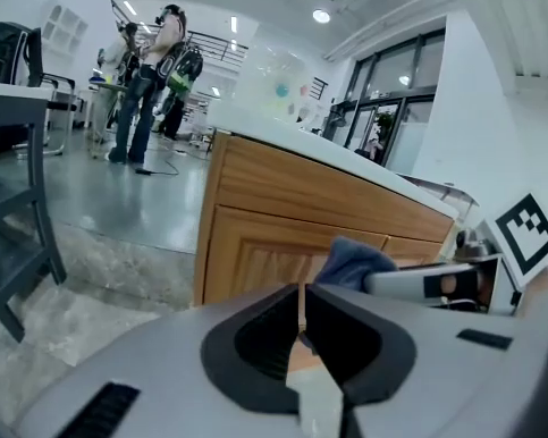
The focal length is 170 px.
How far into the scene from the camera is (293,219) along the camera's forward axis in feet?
0.67

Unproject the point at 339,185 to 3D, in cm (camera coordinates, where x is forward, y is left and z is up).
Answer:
(19.5, -8.0, 4.0)

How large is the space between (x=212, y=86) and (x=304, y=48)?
3366 mm

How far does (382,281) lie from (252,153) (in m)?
0.17

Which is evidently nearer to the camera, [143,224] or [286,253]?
[286,253]

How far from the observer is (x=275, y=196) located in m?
0.18

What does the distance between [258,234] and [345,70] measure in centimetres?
659.6

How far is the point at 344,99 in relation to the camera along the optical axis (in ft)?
14.61

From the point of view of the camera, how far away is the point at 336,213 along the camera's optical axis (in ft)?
0.70

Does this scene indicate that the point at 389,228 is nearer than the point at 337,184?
No

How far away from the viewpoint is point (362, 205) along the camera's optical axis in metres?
0.22

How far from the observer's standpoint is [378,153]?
3.17 metres

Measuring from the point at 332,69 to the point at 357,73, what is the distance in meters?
1.06

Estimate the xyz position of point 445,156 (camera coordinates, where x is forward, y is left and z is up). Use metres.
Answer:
(1.656, -2.451, 0.870)

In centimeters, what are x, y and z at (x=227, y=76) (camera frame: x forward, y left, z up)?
(433.6, 159.9, 440.7)

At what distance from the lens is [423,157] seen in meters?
1.99

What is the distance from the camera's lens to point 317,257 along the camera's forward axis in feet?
0.81

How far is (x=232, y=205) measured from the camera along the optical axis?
0.18 metres

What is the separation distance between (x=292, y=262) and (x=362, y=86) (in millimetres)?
5907

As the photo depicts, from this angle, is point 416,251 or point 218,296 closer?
point 218,296

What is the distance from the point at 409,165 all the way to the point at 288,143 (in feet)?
11.78

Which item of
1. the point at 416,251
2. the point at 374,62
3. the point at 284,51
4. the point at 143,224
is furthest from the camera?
the point at 374,62

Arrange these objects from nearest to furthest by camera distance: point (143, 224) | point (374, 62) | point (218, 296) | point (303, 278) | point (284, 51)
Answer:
point (284, 51), point (218, 296), point (303, 278), point (143, 224), point (374, 62)
